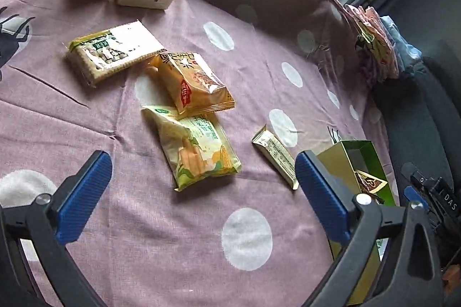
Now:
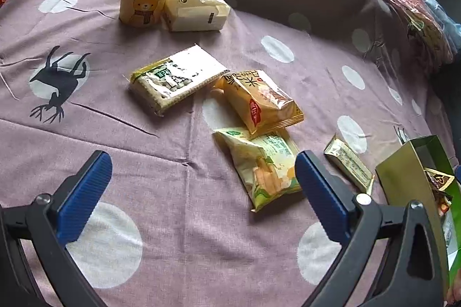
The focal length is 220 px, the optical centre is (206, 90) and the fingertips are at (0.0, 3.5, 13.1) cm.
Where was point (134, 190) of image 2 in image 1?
[62, 159]
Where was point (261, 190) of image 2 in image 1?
[184, 170]
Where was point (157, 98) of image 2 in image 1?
[92, 69]
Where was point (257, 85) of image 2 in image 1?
[191, 67]
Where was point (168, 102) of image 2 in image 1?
[101, 73]
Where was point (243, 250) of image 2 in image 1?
[166, 228]
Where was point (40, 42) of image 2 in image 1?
out of view
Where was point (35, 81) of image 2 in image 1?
out of view
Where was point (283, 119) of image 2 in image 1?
[213, 103]
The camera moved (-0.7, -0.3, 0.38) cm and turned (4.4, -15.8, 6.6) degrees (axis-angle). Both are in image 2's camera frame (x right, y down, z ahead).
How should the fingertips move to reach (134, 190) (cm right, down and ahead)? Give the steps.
In image 1: (62, 159)
Lens distortion: too large to triangulate
Depth ≈ 15.7 cm
Right of the camera ≈ -5.8 cm
Down from the camera ≈ 8.0 cm
Offset = (right, down, depth) − fingertips = (-5.8, 8.0, 15.7) − (0.0, 3.5, 13.1) = (-5.8, 4.5, 2.6) cm
Would closing now pinch that exact spot? no
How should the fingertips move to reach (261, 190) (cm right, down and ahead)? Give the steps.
In image 1: (184, 170)
Lens distortion: too large to triangulate
Depth ≈ 16.9 cm
Right of the camera ≈ 4.7 cm
Down from the camera ≈ 8.5 cm
Offset = (right, down, depth) − fingertips = (4.7, 8.5, 16.9) − (0.0, 3.5, 13.1) = (4.7, 5.0, 3.8) cm
Would closing now pinch that exact spot? no
